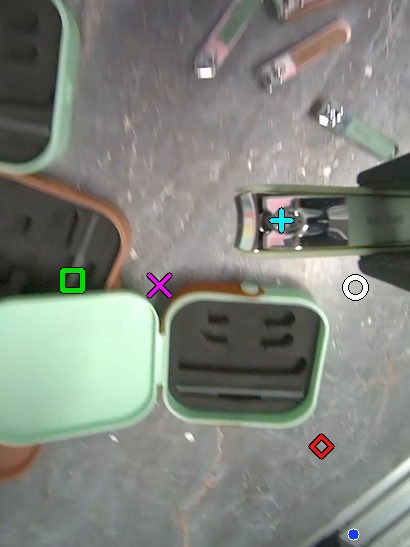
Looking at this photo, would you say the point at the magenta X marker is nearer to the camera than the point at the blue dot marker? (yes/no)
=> Yes.
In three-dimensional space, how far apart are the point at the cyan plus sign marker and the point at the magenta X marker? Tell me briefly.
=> My estimate is 169 mm.
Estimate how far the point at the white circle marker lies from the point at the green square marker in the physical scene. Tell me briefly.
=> Around 190 mm.
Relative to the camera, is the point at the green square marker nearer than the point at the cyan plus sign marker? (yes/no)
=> No.
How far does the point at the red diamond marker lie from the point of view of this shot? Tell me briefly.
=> Maybe 302 mm.
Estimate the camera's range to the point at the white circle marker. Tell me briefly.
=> Close to 243 mm.
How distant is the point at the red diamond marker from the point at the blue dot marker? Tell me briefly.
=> Somewhere around 108 mm.
